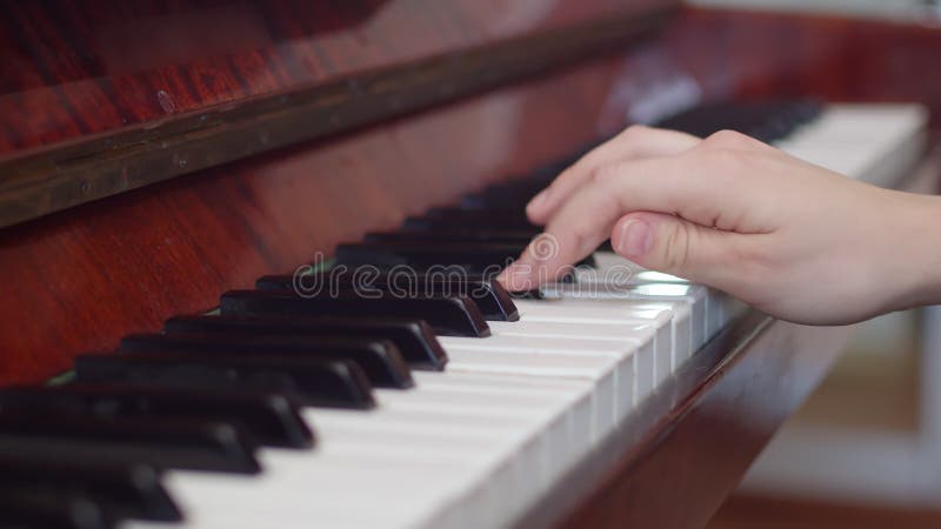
- Please tell me whether the white piano key at <568, 348> or point <257, 246> is farther from the camera. Tell me briefly.
- Point <257, 246> is deeper.
- What's farther from the viewpoint: point <140, 4> or the black piano key at <235, 376>? Tell me briefly.
- Point <140, 4> is more distant.
- Give the depth of point <54, 370> relative to the camera. (Unit: centimetres) Tell me briefly.
- It's roughly 47.9 centimeters from the lens.
- If I'm looking through this camera, how far away is point <525, 363> in centimetres? Tell me briefly.
- About 48.0 centimeters.
